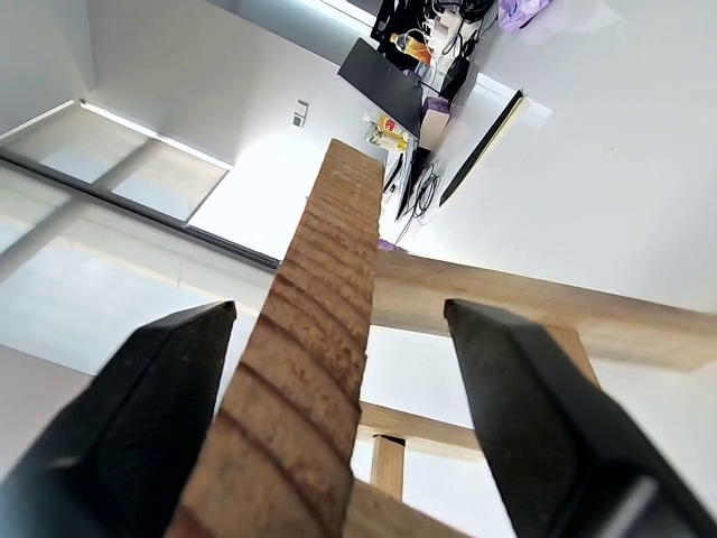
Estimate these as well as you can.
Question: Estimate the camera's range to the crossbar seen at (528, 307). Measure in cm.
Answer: Somewhere near 13.1 cm.

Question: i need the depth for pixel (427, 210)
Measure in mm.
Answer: 737 mm or so.

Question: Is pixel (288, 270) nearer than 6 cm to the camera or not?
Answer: Nope.

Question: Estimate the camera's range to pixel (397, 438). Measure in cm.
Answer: About 19.9 cm.

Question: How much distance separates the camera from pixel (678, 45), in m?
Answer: 0.265 m, roughly.

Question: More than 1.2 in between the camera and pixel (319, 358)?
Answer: Yep.

